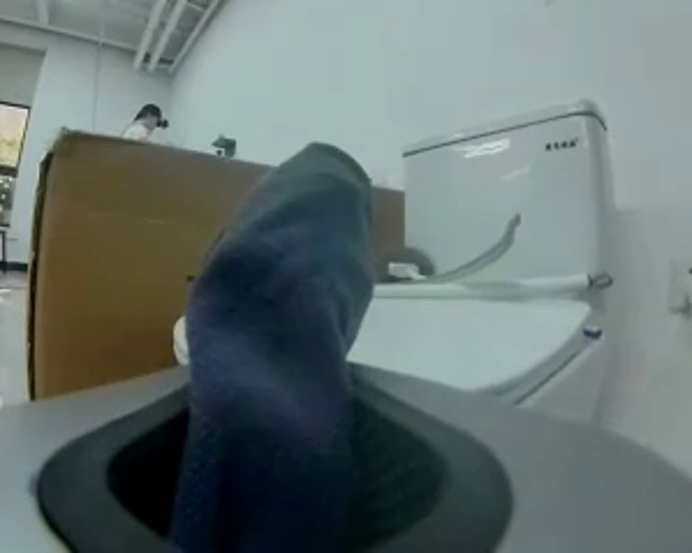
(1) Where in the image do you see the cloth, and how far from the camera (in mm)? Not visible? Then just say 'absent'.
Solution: 271,373, 83 mm
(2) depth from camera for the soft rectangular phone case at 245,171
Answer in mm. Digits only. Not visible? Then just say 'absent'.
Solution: absent
